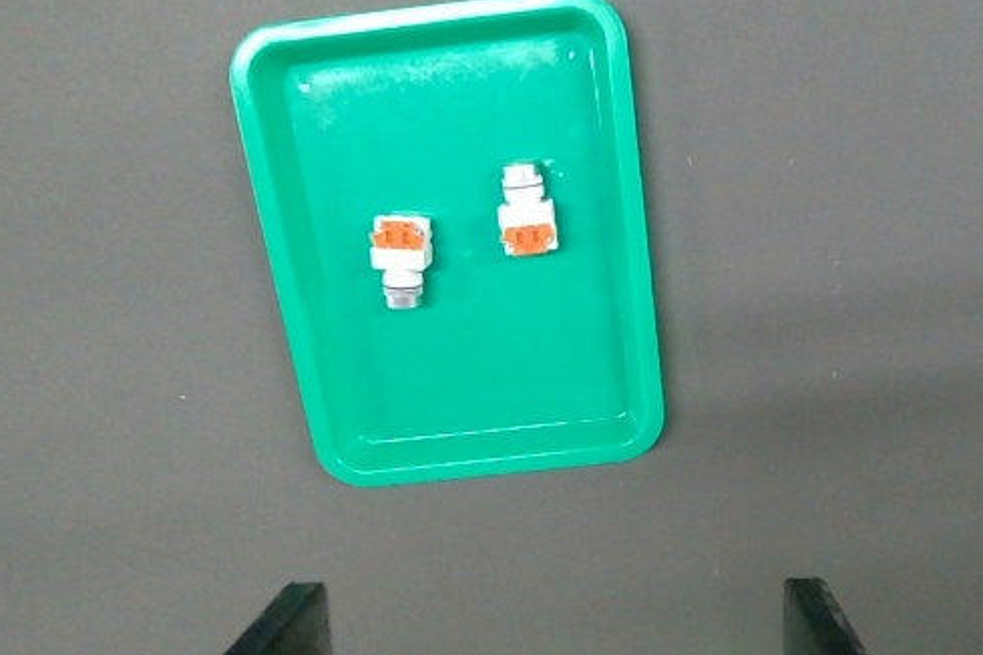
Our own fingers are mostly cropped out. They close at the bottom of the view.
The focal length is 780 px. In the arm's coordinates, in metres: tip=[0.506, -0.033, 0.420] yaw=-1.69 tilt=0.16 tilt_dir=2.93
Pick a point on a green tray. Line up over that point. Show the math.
Green tray: pixel (483, 390)
Going straight down, the gripper lands at: (602, 284)
Offset right in the picture ≈ -0.093 m
Offset up in the picture ≈ -0.083 m
Picture right, in the arm's axes = (cos(yaw), sin(yaw)) = (cos(-1.69), sin(-1.69)) = (-0.119, -0.993)
Picture up, in the arm's axes = (-sin(yaw), cos(yaw)) = (0.993, -0.119)
Move = offset right × picture right + offset up × picture up = -0.093 × (-0.119, -0.993) + (-0.083) × (0.993, -0.119) = (-0.071, 0.102) m
Target = tip + move = (0.506, -0.033) + (-0.071, 0.102) = (0.435, 0.069) m
Distance to move = √((-0.071)² + 0.102²) = 0.124 m
Lined up before the move (within 0.02 m)? 0.124 ≥ 0.02, so no
